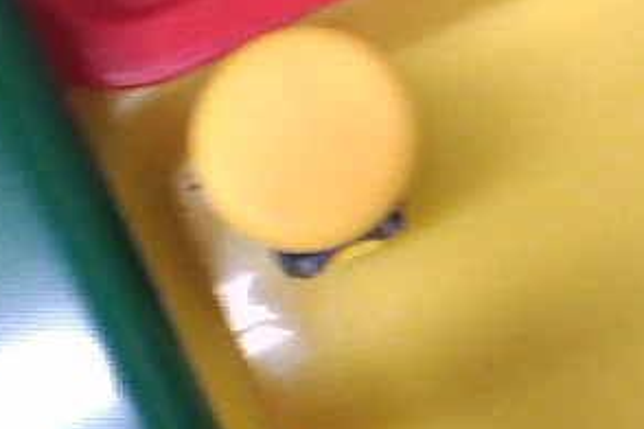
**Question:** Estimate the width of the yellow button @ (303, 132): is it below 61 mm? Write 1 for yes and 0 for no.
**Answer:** 1

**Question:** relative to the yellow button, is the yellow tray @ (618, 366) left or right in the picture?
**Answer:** right

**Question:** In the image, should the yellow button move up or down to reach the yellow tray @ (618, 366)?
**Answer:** down

